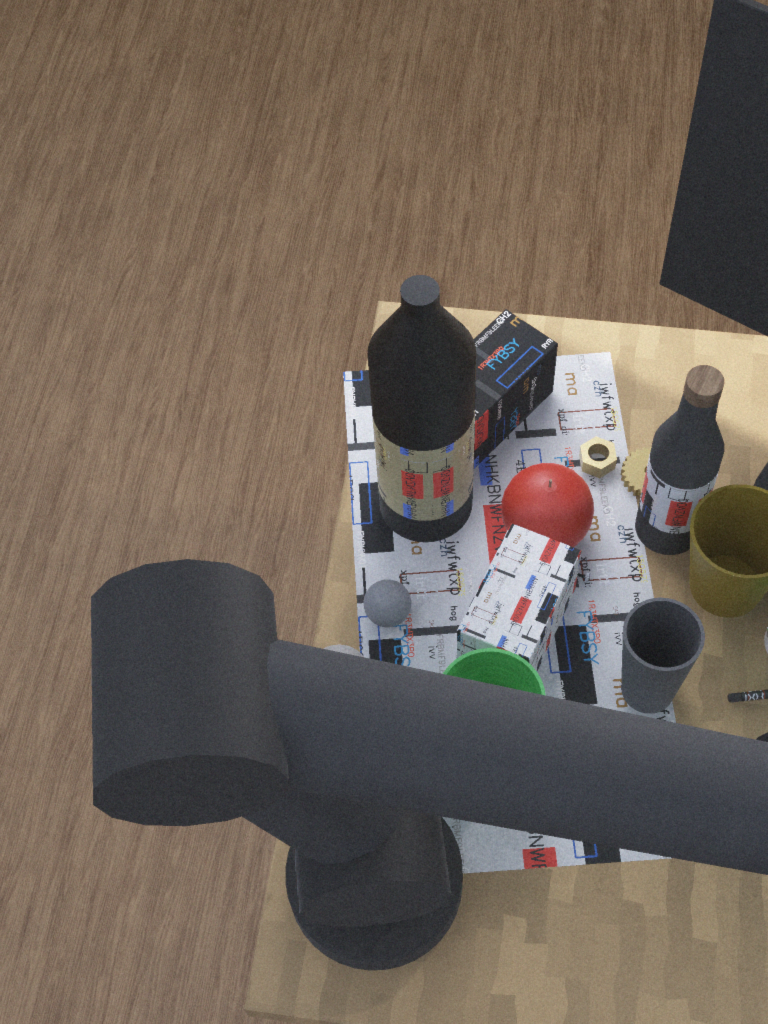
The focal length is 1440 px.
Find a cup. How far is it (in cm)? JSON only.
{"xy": [659, 645], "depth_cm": 123.0}
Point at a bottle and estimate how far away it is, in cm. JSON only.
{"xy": [423, 415], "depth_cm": 116.0}
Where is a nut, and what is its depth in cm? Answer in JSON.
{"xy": [598, 448], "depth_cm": 137.3}
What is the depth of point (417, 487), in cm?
125.6
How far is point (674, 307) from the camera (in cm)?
244.2
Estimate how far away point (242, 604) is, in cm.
81.1
